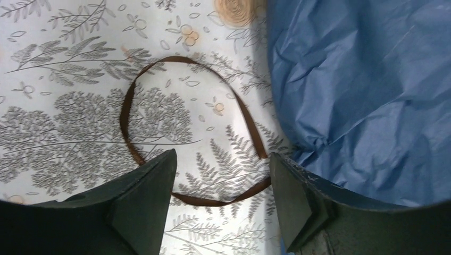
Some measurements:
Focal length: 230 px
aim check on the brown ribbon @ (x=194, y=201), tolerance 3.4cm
No.
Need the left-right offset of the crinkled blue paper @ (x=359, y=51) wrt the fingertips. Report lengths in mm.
It comes to 98mm right.
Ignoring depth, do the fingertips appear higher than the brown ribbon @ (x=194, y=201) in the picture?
Yes.
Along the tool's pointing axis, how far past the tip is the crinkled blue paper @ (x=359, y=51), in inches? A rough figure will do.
3in in the pointing direction.
